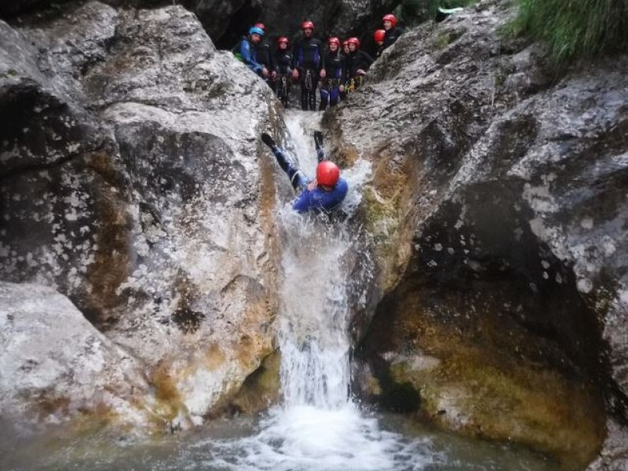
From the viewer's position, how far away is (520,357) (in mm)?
5355

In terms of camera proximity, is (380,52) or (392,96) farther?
(380,52)

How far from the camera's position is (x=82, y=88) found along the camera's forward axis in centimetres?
752

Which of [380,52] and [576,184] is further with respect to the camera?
[380,52]

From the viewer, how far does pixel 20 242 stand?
19.0 feet

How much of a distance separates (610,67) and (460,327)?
3067 mm

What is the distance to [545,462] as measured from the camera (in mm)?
4848

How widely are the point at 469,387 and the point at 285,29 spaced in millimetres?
11768

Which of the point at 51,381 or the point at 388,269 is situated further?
the point at 388,269

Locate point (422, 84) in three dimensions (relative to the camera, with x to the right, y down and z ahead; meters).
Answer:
(1.67, -2.32, 8.20)

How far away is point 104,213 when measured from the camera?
613 cm

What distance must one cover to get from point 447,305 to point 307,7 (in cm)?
1140

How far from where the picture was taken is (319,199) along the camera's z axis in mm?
7215

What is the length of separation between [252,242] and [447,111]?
3140mm

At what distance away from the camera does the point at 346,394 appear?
20.2 feet

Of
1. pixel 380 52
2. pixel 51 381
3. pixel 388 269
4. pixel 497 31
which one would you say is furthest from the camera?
pixel 380 52

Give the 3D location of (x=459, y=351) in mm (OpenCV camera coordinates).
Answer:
(1574, 1251, 5758)

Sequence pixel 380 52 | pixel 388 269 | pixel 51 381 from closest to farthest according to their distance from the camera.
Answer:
pixel 51 381 → pixel 388 269 → pixel 380 52

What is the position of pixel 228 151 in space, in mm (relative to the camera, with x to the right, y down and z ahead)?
(-1159, -1138, 7250)

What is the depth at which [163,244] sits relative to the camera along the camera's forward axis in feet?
21.0

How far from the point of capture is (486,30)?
796 cm

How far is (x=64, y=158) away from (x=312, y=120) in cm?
515

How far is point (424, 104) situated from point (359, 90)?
1.93m
